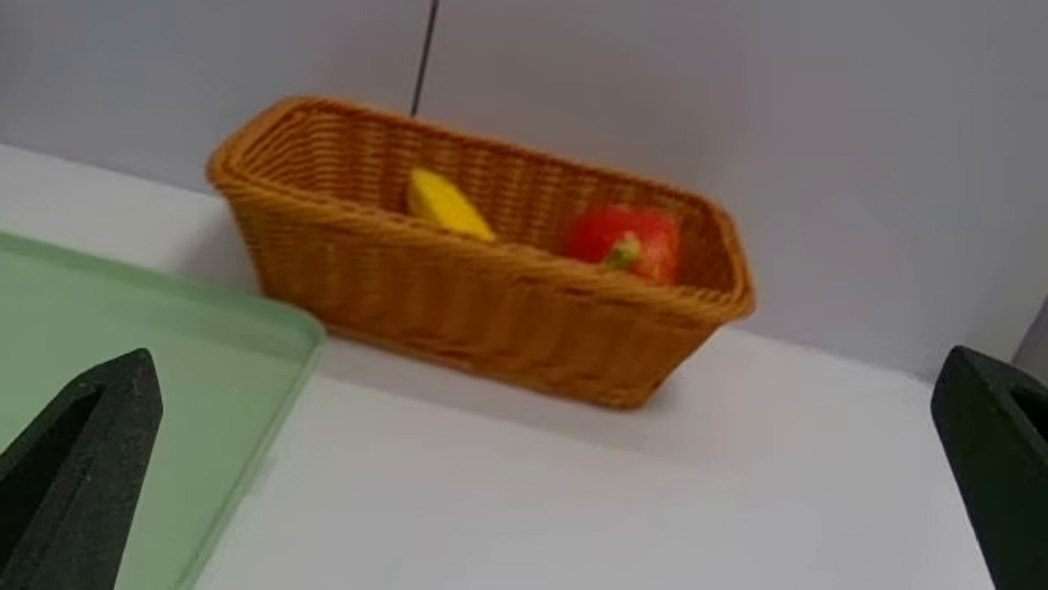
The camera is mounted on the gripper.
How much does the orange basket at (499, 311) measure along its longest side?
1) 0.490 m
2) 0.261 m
2) 0.261 m

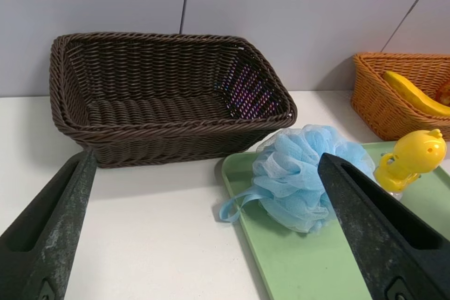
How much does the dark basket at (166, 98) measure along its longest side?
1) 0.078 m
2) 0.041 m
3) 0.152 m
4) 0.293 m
4) 0.293 m

